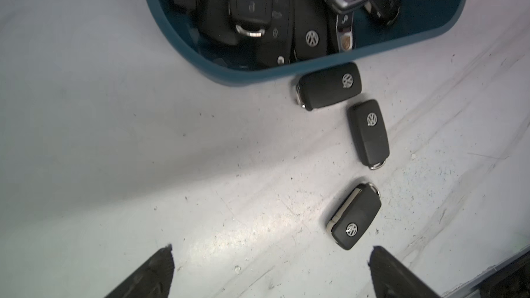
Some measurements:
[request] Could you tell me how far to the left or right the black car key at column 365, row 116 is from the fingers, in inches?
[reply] right 4 inches
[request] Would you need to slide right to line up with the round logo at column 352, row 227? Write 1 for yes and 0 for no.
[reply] 1
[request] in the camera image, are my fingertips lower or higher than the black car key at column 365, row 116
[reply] lower
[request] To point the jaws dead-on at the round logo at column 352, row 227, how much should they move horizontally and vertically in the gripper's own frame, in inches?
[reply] right 4 inches / down 3 inches
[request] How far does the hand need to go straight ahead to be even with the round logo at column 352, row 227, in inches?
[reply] 3 inches
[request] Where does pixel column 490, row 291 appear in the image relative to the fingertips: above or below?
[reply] below
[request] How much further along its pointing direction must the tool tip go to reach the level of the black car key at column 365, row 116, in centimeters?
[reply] 12 centimeters
